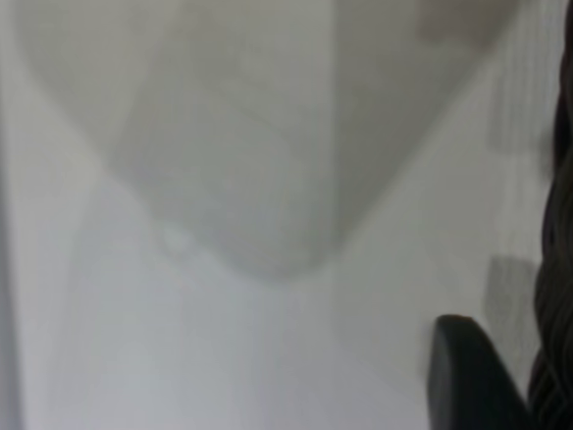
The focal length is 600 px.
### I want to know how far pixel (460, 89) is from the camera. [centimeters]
20.7 cm

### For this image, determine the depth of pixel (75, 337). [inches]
12.6 in

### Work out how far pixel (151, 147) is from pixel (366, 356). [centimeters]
13.4 cm

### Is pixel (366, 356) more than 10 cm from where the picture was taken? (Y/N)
Y

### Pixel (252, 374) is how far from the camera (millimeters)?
265 mm

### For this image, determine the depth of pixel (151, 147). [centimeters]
27.7 cm

